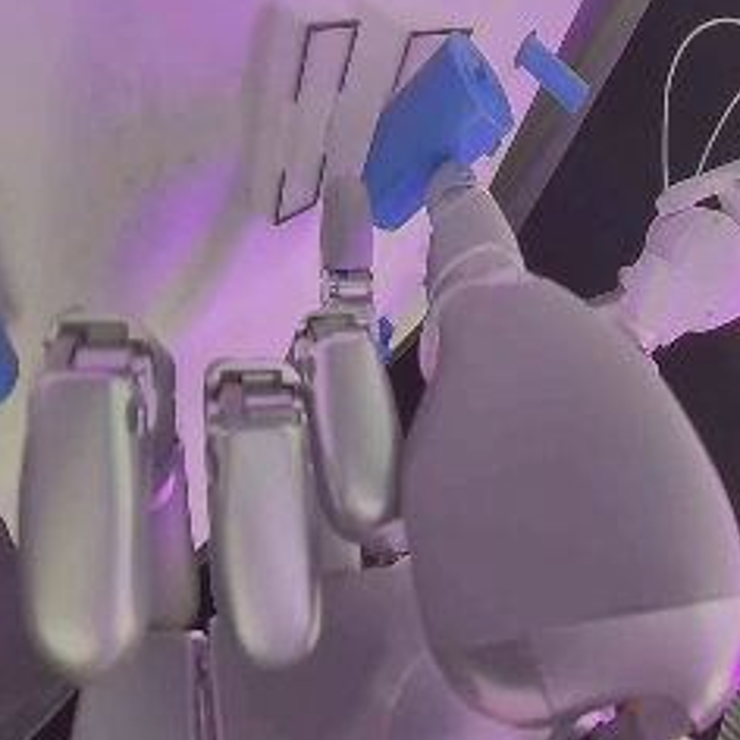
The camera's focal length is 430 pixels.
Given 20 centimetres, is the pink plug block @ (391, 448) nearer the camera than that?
Can't see any pink plug block

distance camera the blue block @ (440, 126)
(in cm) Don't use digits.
Twelve centimetres

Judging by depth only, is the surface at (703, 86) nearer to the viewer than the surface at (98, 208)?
Nope

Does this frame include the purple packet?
Nope

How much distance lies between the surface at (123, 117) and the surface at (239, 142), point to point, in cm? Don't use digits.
Four centimetres

